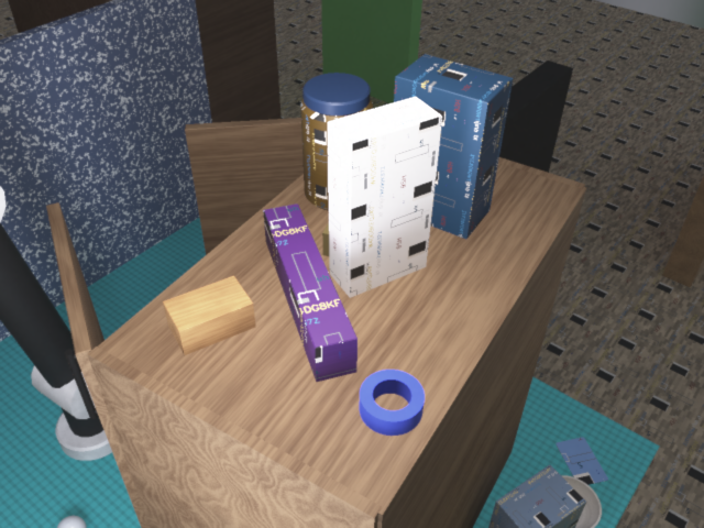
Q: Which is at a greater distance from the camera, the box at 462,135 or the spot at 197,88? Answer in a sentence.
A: I'd go with the spot at 197,88.
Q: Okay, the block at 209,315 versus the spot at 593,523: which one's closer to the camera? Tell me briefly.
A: The block at 209,315, by the look of it.
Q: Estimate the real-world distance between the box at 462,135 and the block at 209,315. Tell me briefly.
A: Somewhere around 29.4cm.
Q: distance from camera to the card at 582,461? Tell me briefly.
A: Close to 116.9cm.
